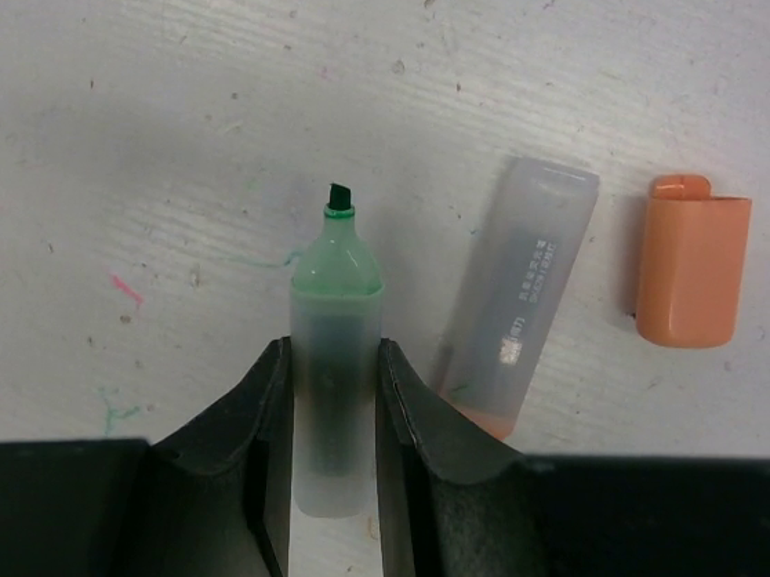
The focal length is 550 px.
Q: The orange cap — real length? In millimeters, please.
A: 46
